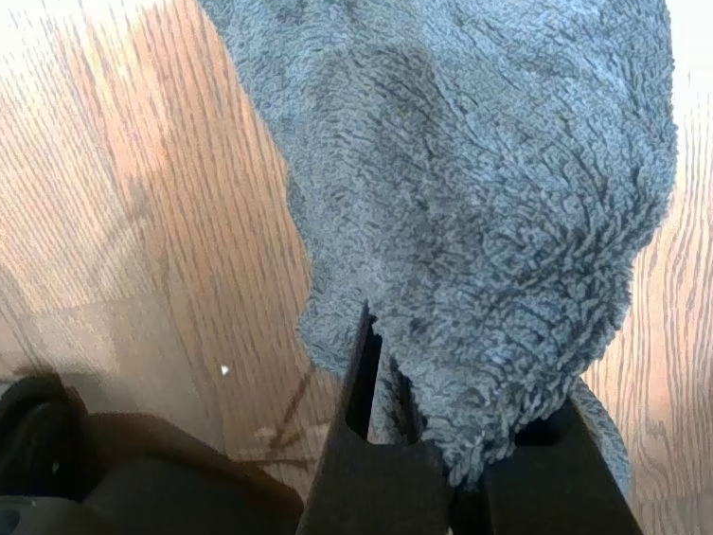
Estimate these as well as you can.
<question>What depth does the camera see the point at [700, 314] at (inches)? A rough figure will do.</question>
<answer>20 inches</answer>
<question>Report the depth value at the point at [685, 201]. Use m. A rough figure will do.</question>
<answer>0.46 metres</answer>
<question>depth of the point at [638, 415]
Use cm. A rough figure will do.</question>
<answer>54 centimetres</answer>
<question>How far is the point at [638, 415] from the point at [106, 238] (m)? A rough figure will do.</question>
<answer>0.48 metres</answer>
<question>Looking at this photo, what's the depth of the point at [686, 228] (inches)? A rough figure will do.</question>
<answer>18 inches</answer>
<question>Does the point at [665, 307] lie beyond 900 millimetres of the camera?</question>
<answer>nope</answer>
